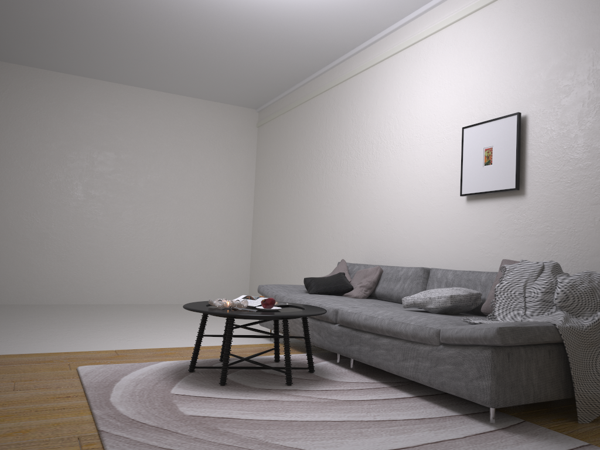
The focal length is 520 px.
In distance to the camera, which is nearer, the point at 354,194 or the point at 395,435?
the point at 395,435

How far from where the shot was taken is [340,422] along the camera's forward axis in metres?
2.46

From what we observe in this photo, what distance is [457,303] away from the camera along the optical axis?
333cm

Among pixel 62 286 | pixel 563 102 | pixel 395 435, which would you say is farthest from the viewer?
pixel 62 286

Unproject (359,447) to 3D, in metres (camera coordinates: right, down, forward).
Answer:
(0.16, 0.92, 2.14)

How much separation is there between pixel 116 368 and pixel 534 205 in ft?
10.0

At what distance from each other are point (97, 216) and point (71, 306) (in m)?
1.31

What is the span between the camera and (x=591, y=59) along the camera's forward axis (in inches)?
134

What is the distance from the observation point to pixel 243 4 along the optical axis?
503 cm

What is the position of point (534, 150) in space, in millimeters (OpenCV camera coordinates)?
(1541, -542, 3741)

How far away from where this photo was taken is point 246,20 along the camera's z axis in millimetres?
5364

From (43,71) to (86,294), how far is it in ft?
10.3

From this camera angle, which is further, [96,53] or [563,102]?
[96,53]

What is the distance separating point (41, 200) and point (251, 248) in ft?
10.2

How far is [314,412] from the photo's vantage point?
260 cm

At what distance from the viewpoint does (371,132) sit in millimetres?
5629

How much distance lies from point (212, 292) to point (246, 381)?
5.17 m

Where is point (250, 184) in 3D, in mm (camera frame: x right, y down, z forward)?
(-1157, -670, 8544)

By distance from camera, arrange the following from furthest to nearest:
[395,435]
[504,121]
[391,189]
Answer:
[391,189], [504,121], [395,435]

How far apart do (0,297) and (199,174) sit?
318cm

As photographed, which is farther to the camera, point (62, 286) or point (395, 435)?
point (62, 286)

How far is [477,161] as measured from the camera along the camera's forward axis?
413 cm

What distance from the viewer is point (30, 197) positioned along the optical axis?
23.0 feet
